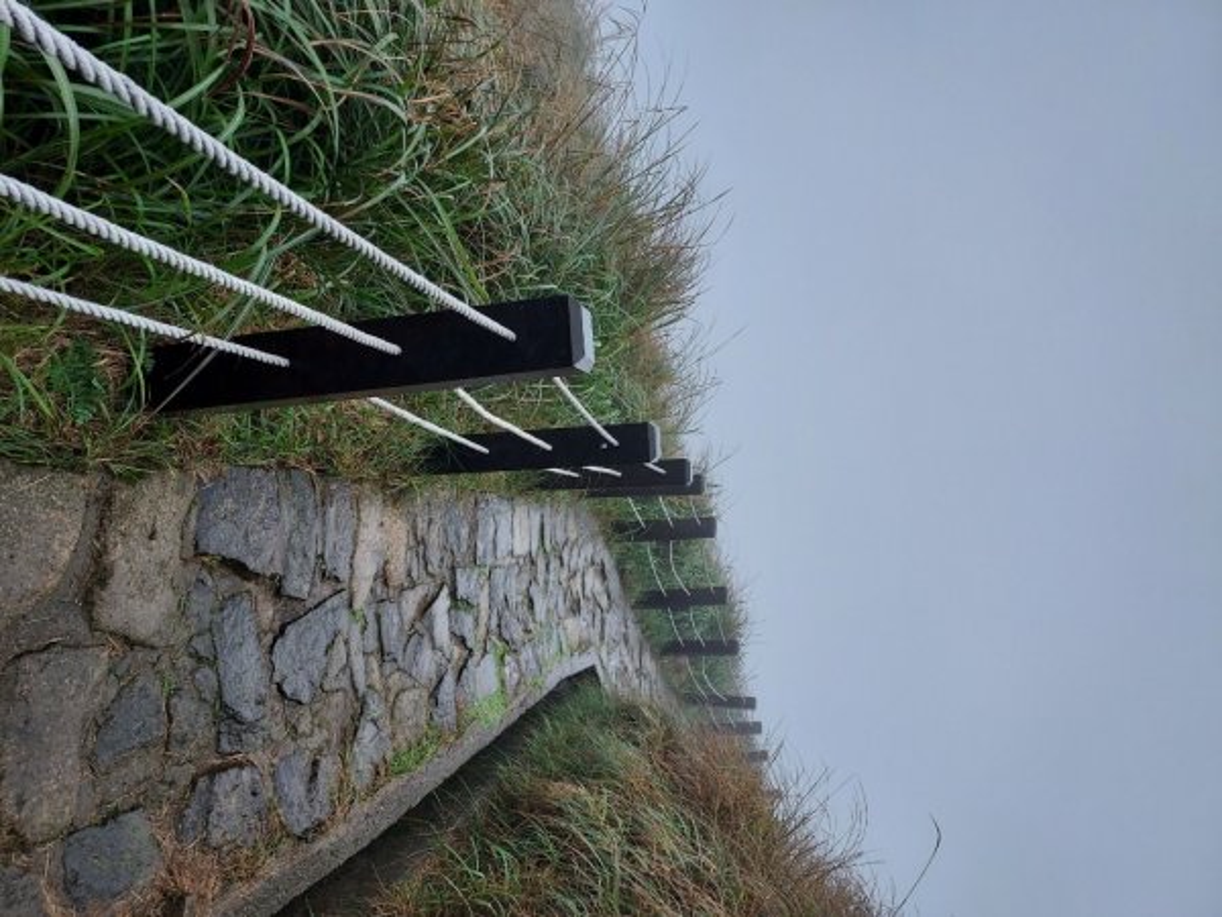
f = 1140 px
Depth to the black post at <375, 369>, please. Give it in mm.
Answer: 2657 millimeters.
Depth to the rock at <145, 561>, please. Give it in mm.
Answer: 2860 millimeters.
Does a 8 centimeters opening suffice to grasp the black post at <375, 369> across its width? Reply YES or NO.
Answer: NO.
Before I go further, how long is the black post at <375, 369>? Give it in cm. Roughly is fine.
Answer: 103 centimeters.
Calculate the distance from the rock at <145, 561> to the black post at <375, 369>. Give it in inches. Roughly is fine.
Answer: 31 inches.
